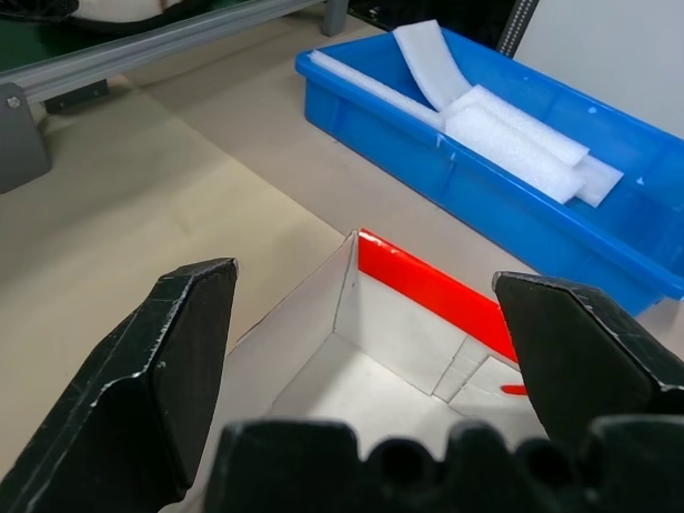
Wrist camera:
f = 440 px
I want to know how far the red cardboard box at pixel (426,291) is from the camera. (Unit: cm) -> 20.1 cm
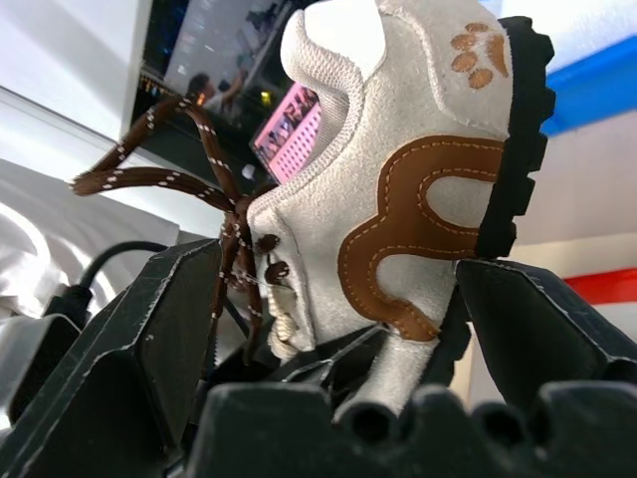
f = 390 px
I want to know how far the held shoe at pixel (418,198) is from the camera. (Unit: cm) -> 9.9 cm
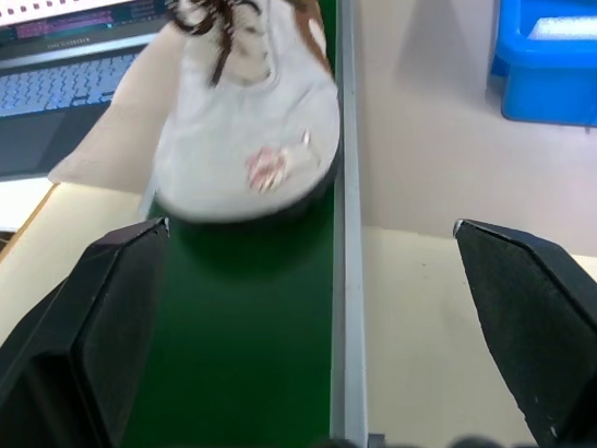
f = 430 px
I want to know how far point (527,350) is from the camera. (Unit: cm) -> 7.8 cm
